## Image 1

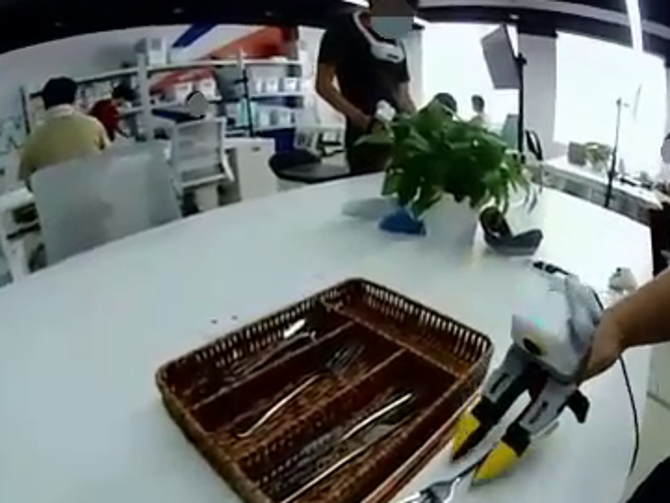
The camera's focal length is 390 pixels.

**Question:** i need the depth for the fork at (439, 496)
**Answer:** Roughly 310 millimetres from the viewpoint.

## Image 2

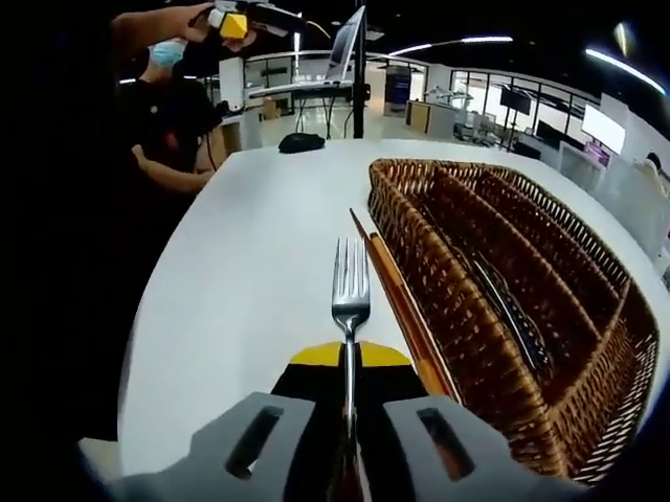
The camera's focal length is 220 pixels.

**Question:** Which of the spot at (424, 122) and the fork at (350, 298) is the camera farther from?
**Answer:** I think the spot at (424, 122).

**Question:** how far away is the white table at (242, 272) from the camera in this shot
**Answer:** Roughly 169 millimetres from the viewpoint.

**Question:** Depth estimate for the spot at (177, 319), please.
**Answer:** Estimated at 125 millimetres.

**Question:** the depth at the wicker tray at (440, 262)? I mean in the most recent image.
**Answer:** Depth: 119 millimetres.

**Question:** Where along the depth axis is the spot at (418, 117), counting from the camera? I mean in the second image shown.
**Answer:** Its depth is about 4411 millimetres.

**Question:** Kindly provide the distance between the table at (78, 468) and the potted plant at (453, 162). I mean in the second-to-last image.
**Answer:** Roughly 832 millimetres.

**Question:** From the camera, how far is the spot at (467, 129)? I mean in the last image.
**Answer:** Roughly 4378 millimetres from the viewpoint.

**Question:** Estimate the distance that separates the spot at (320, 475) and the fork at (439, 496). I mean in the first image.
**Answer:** Approximately 119 millimetres.

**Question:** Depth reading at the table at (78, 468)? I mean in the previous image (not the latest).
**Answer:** Maybe 293 millimetres.

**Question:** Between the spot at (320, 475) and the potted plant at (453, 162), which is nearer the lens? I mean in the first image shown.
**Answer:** Looks like the spot at (320, 475).

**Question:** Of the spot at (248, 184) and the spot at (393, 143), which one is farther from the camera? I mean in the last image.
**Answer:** That's the spot at (393, 143).

